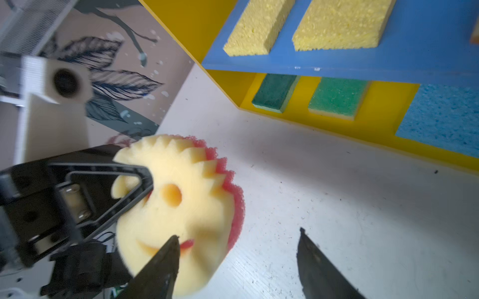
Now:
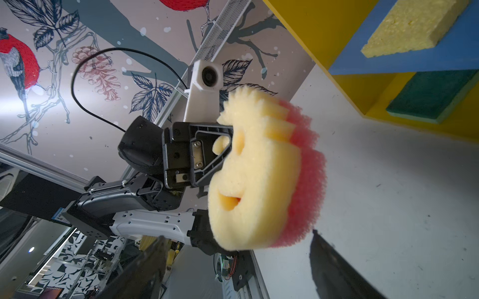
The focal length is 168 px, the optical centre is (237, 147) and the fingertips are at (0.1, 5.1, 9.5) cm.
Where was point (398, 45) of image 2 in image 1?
[247, 49]
